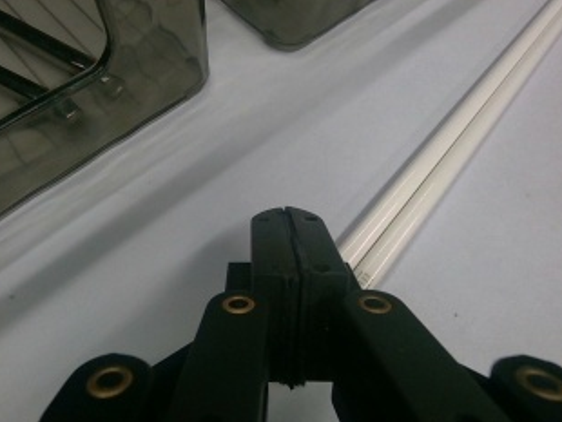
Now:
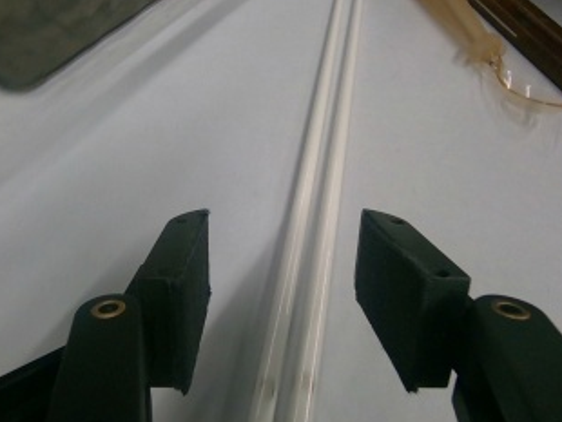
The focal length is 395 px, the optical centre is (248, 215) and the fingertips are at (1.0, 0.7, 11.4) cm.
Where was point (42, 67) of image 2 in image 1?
[310, 29]
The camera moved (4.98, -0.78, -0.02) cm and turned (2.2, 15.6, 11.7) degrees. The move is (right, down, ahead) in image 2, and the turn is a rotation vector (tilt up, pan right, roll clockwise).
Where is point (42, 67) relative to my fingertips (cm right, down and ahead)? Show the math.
Same point in image 1: (310, 29)
Lens distortion: small
Without the rotation = (310, 29) rotated by (-2.2, -15.6, -11.7) degrees = (165, 48)
Parallax in x = 165 − 42 = 123 px
Pixels from centre = 165 − 248 = -83 px
Depth = (focal length × move right − pixels from centre × move ahead) ÷ parallax = (395 × 4.98 − (-83) × (-0.02)) ÷ 123 = (1967.1 − 1.66) ÷ 123 = 1965.44 ÷ 123 = 16.0 cm
Right of the camera = (x − centre x) × depth ÷ focal length = (42 − 248) × 16.0 ÷ 395 = -8.3 cm
Down from the camera = (y − centre y) × depth ÷ focal length = (67 − 215) × 16.0 ÷ 395 = -6.0 cm
From the fingertips = (right, down, depth) − fingertips = (-8.3, -6.0, 16.0) − (1.0, 0.7, 11.4) = (-9.3, -6.7, 4.6) cm
Would the fingertips close on that exact spot? no
